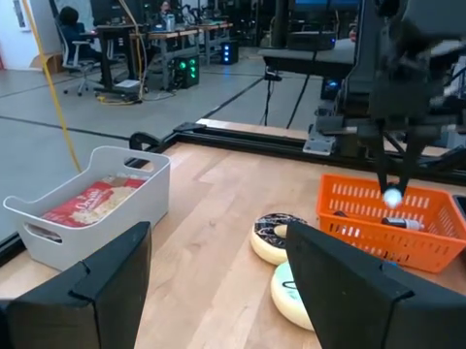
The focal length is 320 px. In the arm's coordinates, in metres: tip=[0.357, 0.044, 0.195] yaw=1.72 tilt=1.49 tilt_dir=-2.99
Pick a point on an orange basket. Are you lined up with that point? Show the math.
Orange basket: pixel (422, 250)
Going straight down, the gripper lands: below the image
Error right in the image ≈ 0.240 m
Error up in the image ≈ 0.183 m
Image right, in the arm's axes = (cos(yaw), sin(yaw)) = (cos(1.72), sin(1.72)) = (-0.149, 0.989)
Image up, in the arm's axes = (-sin(yaw), cos(yaw)) = (-0.989, -0.149)
Move = error right · image right + error up · image up = 0.240 · (-0.149, 0.989) + 0.183 · (-0.989, -0.149) = (-0.217, 0.210) m
Target = tip + move = (0.357, 0.044) + (-0.217, 0.210) = (0.140, 0.254) m
Distance to move = √((-0.217)² + 0.210²) = 0.302 m
Lined up (within 0.02 m)? 0.302 ≥ 0.02, so no
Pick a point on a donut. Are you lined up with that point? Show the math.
Donut: pixel (267, 241)
Going straight down, the gripper lands: below the image
Error right in the image ≈ 0.080 m
Error up in the image ≈ 0.216 m
Image right, in the arm's axes = (cos(yaw), sin(yaw)) = (cos(1.72), sin(1.72)) = (-0.149, 0.989)
Image up, in the arm's axes = (-sin(yaw), cos(yaw)) = (-0.989, -0.149)
Move = error right · image right + error up · image up = 0.080 · (-0.149, 0.989) + 0.216 · (-0.989, -0.149) = (-0.226, 0.047) m
Target = tip + move = (0.357, 0.044) + (-0.226, 0.047) = (0.131, 0.091) m
Distance to move = √((-0.226)² + 0.047²) = 0.231 m
Lined up (within 0.02 m)? 0.231 ≥ 0.02, so no
